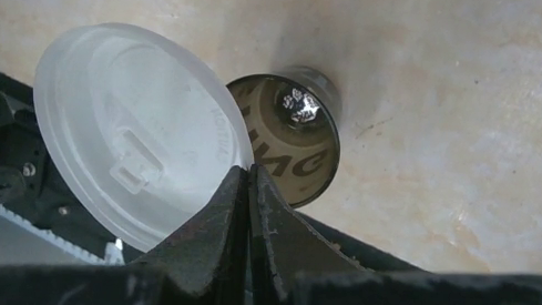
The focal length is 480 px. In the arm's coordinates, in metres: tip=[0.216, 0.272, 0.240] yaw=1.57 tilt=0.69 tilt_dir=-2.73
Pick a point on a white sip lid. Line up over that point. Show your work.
White sip lid: at (139, 117)
Spot straight below the gripper: (349, 66)
Offset right in the picture: about -0.048 m
Offset up in the picture: about 0.010 m, after correcting for the viewing angle (in raw pixels, the point is below the landing spot)
Picture right, in the arm's axes = (cos(yaw), sin(yaw)) = (cos(1.57), sin(1.57)) = (0.001, 1.000)
Picture up, in the arm's axes = (-sin(yaw), cos(yaw)) = (-1.000, 0.001)
Move = offset right * picture right + offset up * picture up = -0.048 * (0.001, 1.000) + 0.010 * (-1.000, 0.001) = (-0.010, -0.048) m
Target = tip + move = (0.216, 0.272) + (-0.010, -0.048) = (0.206, 0.224) m
Distance to move = sqrt((-0.010)^2 + (-0.048)^2) = 0.049 m
Lined up already (within 0.02 m)? 0.049 >= 0.02, so no
